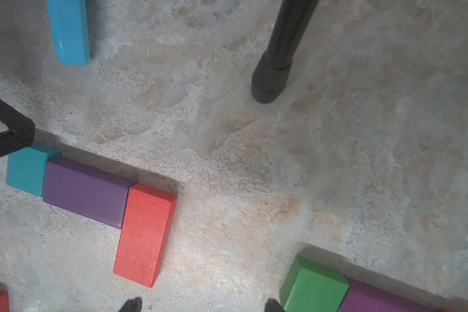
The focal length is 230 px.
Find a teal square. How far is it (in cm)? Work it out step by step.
Location: (25, 173)
Edge pixels: (21, 189), (38, 144)
Apparent size = √((38 - 21)² + (189 - 144)²) = 48 px
Real size ≈ 3.3 cm
Depth = focal length × real size / apparent size = 230 × 3.3 / 48 = 15.8 cm
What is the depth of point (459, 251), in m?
0.140
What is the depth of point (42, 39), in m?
0.161
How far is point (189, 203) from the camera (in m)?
0.165
